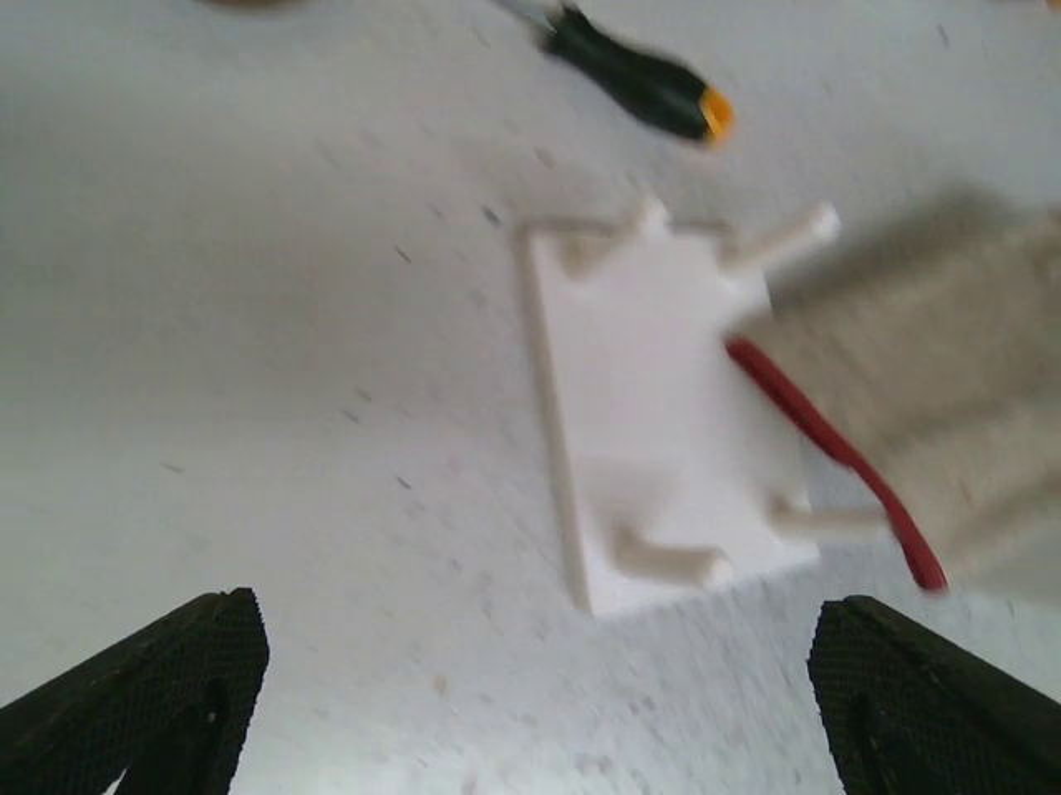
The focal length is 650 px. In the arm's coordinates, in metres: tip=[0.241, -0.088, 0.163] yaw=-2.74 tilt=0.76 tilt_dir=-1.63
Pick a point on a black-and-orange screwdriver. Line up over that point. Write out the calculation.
Black-and-orange screwdriver: pixel (657, 90)
Going straight down, the gripper lands at: (383, 585)
Gap right in the picture ≈ 0.109 m
Gap up in the picture ≈ 0.218 m
Picture right, in the arm's axes = (cos(yaw), sin(yaw)) = (cos(-2.74), sin(-2.74)) = (-0.920, -0.391)
Picture up, in the arm's axes = (-sin(yaw), cos(yaw)) = (0.391, -0.920)
Move = gap right * picture right + gap up * picture up = 0.109 * (-0.920, -0.391) + 0.218 * (0.391, -0.920) = (-0.015, -0.243) m
Goal = tip + move = (0.241, -0.088) + (-0.015, -0.243) = (0.226, -0.331) m
Length of the move = sqrt((-0.015)^2 + (-0.243)^2) = 0.243 m
Lined up to begin with (within 0.02 m)? 0.243 >= 0.02, so no
